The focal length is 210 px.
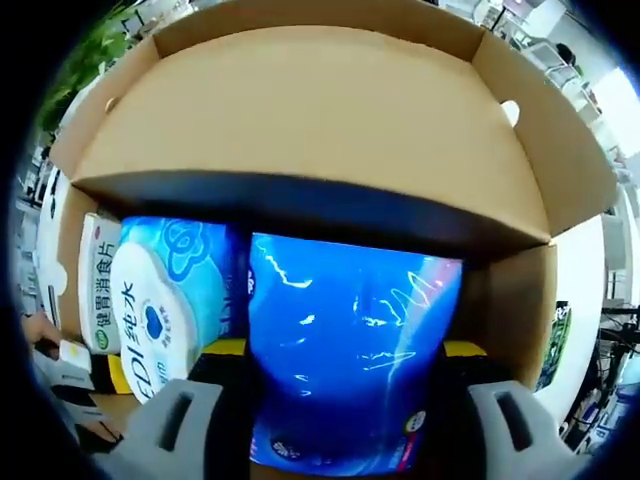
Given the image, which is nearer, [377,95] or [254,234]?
[377,95]

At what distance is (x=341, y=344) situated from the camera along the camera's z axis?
0.073 meters

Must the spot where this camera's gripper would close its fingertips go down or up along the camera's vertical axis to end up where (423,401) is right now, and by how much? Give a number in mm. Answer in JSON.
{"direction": "down", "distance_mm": 18}

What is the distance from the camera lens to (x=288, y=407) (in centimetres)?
6.8

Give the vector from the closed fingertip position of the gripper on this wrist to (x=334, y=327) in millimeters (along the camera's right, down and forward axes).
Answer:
(-12, -25, -54)

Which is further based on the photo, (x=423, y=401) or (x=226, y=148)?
(x=423, y=401)

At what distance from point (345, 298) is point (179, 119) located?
0.097 meters

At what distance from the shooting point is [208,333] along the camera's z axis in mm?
74

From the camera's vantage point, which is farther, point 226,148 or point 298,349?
point 298,349

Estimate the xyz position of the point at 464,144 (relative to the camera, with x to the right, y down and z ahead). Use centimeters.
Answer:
(4.3, -3.4, 5.6)

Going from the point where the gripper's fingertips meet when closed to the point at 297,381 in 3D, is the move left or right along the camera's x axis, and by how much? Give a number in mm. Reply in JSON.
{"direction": "left", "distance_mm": 27}

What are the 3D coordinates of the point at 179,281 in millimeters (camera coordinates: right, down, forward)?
(-69, 16, 72)

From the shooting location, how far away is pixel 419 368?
75mm

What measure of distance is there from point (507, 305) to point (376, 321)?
0.058 metres

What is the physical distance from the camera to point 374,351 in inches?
2.87

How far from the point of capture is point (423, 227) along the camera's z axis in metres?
0.063

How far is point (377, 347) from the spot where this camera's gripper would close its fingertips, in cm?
5.7

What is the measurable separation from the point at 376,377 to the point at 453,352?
0.128ft

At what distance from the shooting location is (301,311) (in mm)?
74

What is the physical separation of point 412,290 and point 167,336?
4.29 inches

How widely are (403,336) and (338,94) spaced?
0.093 metres

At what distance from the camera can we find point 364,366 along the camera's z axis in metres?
0.072

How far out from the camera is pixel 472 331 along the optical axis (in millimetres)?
85

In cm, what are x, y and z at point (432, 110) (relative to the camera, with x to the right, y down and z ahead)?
(3.6, -5.0, 6.1)

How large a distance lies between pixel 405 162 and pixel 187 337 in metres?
0.102
